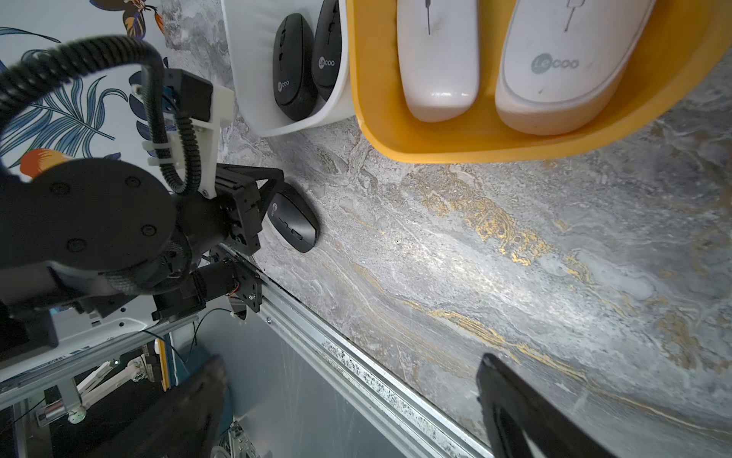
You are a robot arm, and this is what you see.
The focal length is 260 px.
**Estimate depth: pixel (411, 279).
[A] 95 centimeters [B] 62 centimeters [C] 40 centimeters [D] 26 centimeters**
D

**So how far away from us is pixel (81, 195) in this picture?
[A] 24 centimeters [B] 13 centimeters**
B

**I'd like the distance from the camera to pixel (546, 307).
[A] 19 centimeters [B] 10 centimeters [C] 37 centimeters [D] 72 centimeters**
A

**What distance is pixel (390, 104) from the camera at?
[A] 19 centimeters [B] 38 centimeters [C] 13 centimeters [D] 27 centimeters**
A

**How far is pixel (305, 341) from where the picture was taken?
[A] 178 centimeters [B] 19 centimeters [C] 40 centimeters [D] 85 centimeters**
C

